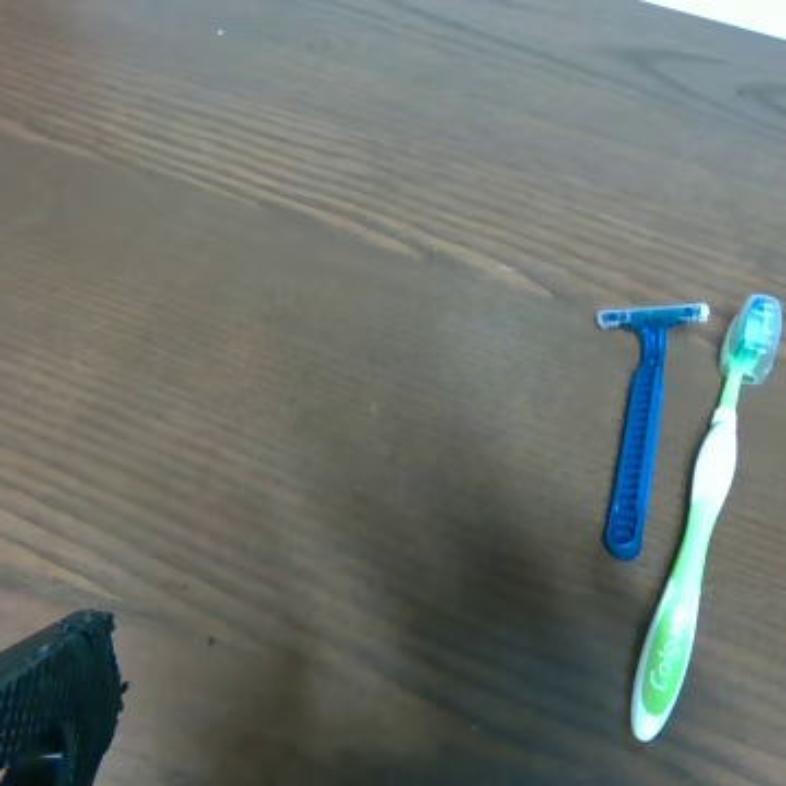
the toothbrush located at (754, 330) left-right offset ... Right by 12.7 centimeters
TCP lateral offset to the blue razor located at (647, 319) ... Right by 8.7 centimeters
